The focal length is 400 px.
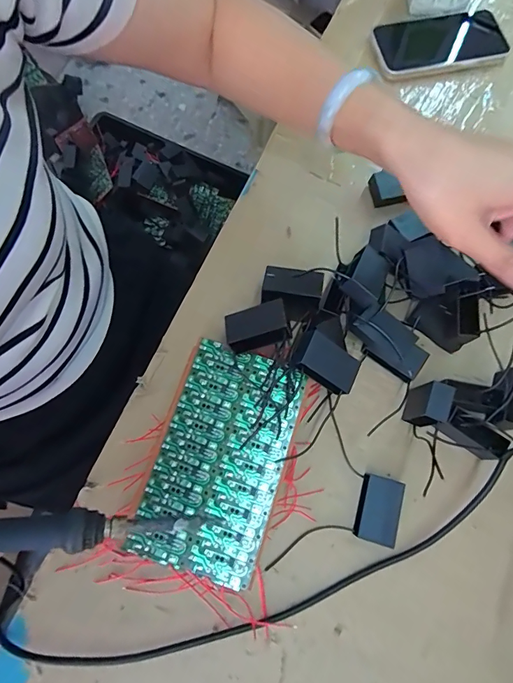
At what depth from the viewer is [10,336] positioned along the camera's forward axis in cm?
31.7

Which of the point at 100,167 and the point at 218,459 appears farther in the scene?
the point at 100,167

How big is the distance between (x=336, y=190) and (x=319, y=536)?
32.2 cm

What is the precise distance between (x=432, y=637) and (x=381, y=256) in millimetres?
300

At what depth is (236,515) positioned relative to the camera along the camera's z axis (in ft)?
0.939

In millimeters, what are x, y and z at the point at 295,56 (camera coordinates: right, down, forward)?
(29, -212, 299)

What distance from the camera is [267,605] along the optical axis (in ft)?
0.987

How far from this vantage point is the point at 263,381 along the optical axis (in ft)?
1.032

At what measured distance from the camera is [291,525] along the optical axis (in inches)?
12.50

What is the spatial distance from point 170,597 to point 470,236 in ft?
1.095

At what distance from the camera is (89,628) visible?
0.954 ft

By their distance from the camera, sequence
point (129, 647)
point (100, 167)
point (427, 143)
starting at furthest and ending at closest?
point (100, 167) → point (129, 647) → point (427, 143)

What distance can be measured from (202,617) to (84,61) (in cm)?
164.1

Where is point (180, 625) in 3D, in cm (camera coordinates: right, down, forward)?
(-5.5, 20.8, 29.3)

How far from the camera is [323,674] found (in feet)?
0.957

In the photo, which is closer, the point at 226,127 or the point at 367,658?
the point at 367,658

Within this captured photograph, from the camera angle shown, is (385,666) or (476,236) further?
(385,666)

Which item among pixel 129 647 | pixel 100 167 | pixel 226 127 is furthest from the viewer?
pixel 226 127

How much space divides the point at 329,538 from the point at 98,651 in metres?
0.185

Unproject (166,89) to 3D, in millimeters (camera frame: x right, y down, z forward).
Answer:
(-301, -846, 1348)

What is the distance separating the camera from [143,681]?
0.954 feet

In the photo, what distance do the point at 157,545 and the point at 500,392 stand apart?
0.940 feet

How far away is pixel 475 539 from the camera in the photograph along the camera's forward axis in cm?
31.8
